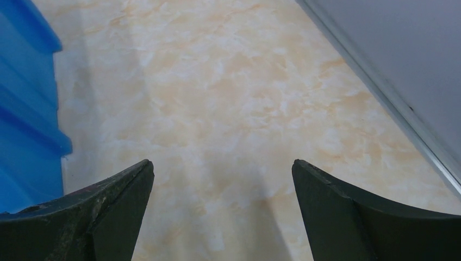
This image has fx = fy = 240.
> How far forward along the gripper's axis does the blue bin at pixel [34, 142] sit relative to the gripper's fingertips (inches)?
~0.9 in
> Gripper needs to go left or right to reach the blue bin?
left
